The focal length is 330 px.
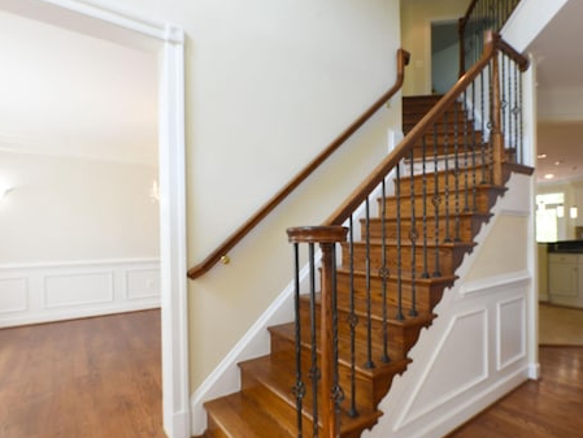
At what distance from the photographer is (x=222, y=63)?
2190mm

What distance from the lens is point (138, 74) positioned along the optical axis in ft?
10.7

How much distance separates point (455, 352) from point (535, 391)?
107 cm

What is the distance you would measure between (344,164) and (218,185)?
107 cm

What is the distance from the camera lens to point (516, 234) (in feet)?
7.49

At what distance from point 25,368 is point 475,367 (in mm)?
3811

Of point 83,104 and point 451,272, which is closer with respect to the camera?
point 451,272

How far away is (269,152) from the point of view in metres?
2.32

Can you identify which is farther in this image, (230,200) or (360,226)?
(360,226)

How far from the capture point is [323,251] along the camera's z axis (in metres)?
1.13

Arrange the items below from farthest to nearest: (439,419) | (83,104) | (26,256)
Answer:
1. (26,256)
2. (83,104)
3. (439,419)

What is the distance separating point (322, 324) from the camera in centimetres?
121

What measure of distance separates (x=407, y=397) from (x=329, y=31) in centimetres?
264

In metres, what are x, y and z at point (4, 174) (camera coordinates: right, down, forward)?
(-3.71, -0.56, 4.86)

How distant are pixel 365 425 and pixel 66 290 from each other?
518 cm

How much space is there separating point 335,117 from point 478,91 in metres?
2.29

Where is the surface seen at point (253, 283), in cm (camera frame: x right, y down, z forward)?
(-23, 43, 220)

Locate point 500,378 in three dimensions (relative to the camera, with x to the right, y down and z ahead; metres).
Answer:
(1.50, 1.14, 2.14)

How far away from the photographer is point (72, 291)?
517cm

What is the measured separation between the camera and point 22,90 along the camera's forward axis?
142 inches

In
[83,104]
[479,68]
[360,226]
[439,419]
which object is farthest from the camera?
[83,104]

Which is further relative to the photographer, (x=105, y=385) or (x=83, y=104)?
(x=83, y=104)

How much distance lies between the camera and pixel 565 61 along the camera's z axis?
8.72 ft
